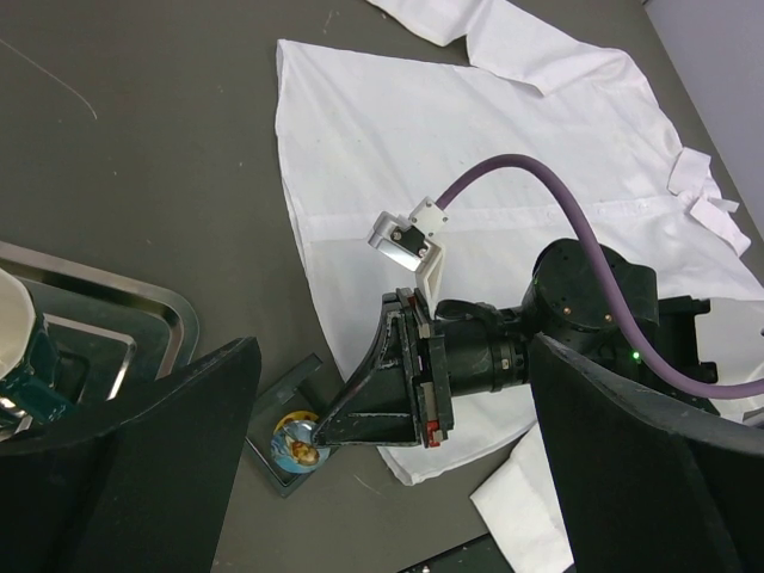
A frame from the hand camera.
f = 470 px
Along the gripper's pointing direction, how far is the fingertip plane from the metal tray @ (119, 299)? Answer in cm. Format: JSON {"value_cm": 14.2}
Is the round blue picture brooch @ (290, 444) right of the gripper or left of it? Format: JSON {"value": "left"}
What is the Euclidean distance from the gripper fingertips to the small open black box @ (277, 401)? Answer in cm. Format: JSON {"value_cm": 22.8}
